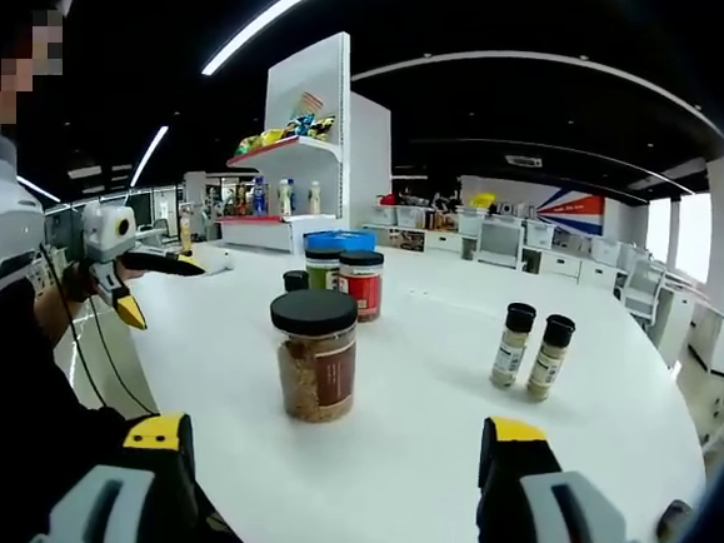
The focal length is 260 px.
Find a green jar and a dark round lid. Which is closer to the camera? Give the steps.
Green jar: pixel (320, 260), depth ≈ 51.3 cm
Dark round lid: pixel (313, 312), depth ≈ 23.5 cm
Depths: 23.5 < 51.3
Closer to the camera: dark round lid
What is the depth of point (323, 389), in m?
0.24
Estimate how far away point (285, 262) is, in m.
1.02
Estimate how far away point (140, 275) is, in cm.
35.5
